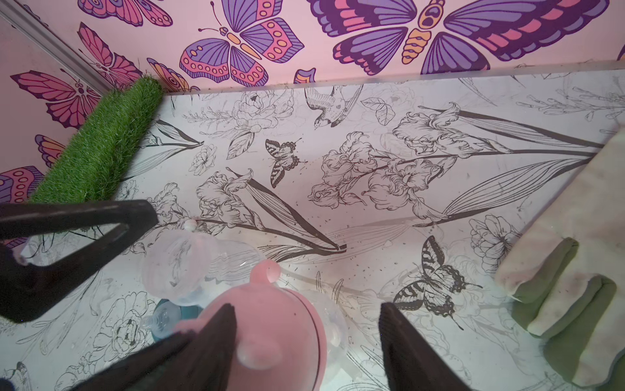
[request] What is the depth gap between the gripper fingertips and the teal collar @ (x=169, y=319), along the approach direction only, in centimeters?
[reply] 11.5 centimeters
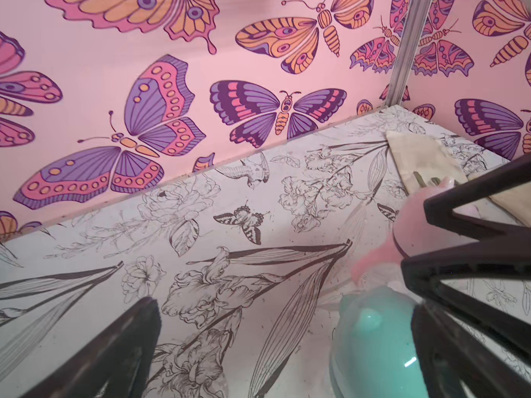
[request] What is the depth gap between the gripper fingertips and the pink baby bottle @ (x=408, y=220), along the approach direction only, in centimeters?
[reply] 12.7 centimeters
